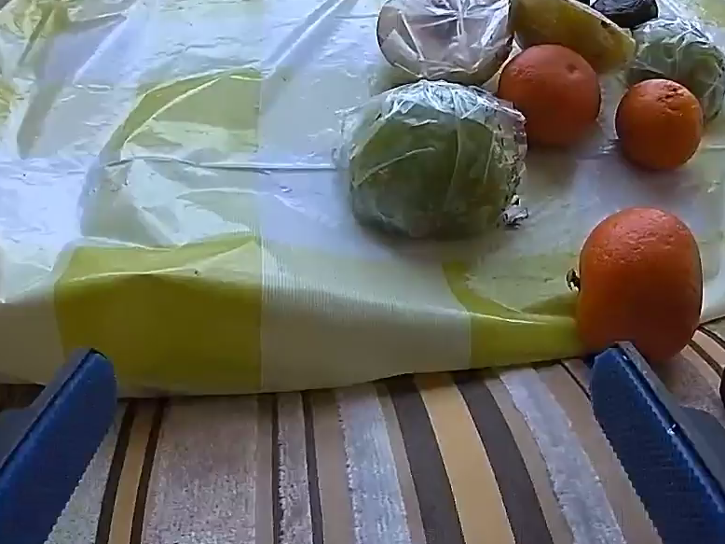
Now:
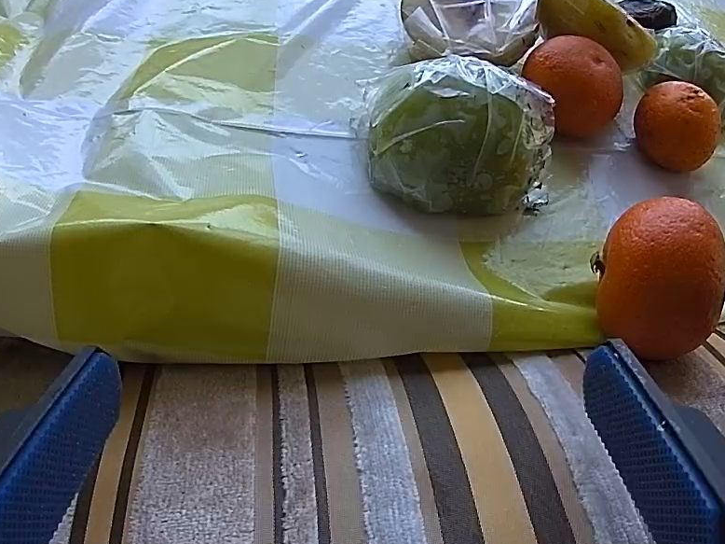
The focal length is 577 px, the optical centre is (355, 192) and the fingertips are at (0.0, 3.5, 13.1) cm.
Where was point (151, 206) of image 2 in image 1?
[145, 256]
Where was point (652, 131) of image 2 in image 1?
[633, 132]
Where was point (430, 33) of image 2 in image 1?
[406, 55]
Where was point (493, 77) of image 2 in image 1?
[461, 102]
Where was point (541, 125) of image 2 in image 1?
[513, 144]
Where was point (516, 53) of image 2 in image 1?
[490, 69]
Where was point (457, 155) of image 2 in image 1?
[430, 182]
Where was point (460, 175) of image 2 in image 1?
[435, 201]
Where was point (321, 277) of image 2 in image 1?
[305, 311]
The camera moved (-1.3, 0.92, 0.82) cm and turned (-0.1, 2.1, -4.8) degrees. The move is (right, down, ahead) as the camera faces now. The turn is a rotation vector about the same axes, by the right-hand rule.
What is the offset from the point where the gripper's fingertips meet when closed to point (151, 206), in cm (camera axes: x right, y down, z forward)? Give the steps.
Match in image 1: (145, 256)
Lens distortion: too large to triangulate
Depth ≈ 14.2 cm
Right of the camera ≈ -5.3 cm
Down from the camera ≈ 0.4 cm
Offset = (right, down, depth) − fingertips = (-5.3, 0.4, 14.2) − (0.0, 3.5, 13.1) = (-5.3, -3.1, 1.1) cm
Between the fingers? no
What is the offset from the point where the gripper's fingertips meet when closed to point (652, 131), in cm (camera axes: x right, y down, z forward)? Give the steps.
Match in image 1: (633, 132)
Lens distortion: too large to triangulate
Depth ≈ 20.6 cm
Right of the camera ≈ 11.8 cm
Down from the camera ≈ -2.4 cm
Offset = (right, down, depth) − fingertips = (11.8, -2.4, 20.6) − (0.0, 3.5, 13.1) = (11.8, -5.9, 7.5) cm
Between the fingers? no
